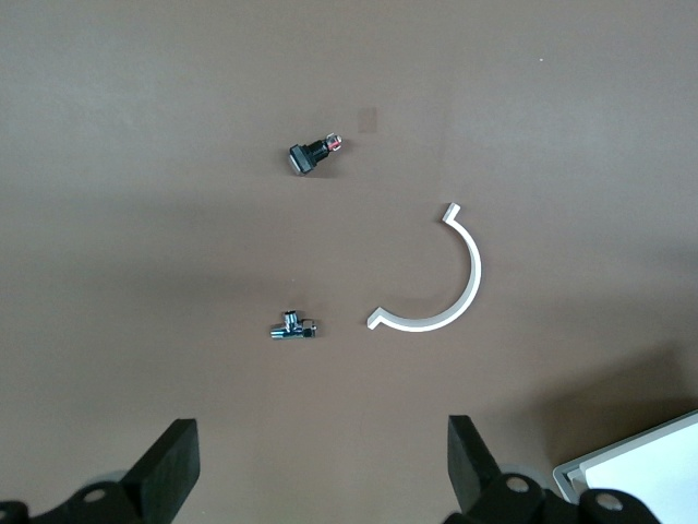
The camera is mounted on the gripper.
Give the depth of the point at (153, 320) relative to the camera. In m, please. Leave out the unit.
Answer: 0.586
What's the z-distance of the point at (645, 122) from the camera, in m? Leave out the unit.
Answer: 0.507
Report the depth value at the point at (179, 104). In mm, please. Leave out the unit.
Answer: 516
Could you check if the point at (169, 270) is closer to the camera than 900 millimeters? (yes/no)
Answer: Yes
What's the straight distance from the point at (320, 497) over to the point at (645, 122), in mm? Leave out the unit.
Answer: 682
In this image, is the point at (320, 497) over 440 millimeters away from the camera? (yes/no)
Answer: Yes
